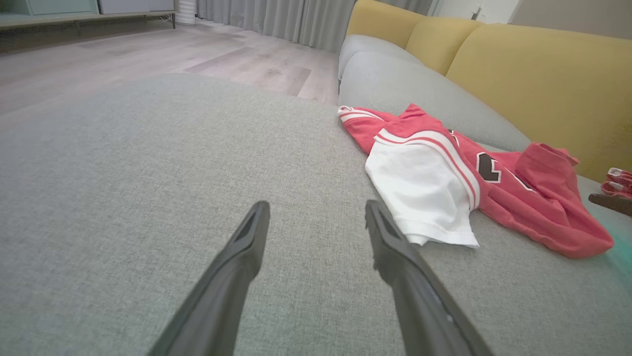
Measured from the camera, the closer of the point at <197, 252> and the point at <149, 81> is the point at <197, 252>.
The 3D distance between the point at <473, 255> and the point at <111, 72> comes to 174.4 cm.
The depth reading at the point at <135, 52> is 156.4 cm.
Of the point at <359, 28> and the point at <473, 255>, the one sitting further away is the point at <359, 28>.
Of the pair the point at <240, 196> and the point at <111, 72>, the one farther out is the point at <111, 72>.
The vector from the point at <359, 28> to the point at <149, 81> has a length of 266.4 cm.
